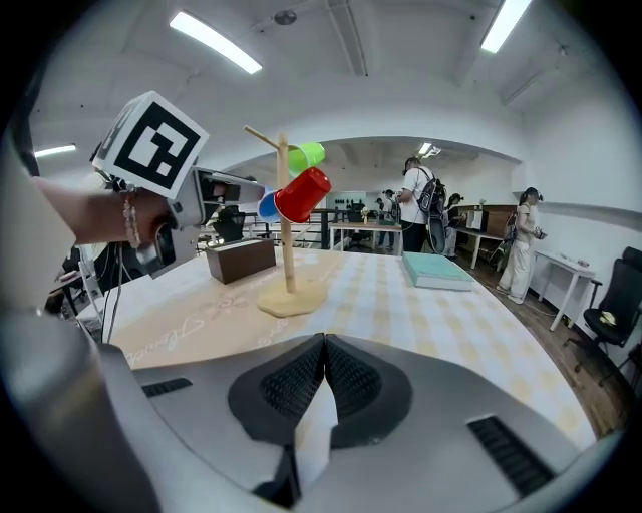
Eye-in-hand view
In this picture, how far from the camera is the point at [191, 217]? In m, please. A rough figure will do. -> 0.11 m
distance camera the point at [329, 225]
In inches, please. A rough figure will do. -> 103 in
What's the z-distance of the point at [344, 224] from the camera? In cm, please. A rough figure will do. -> 250 cm
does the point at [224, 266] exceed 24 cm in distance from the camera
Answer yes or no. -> Yes
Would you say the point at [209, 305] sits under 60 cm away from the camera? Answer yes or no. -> Yes
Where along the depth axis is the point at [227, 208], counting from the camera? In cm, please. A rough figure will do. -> 207 cm
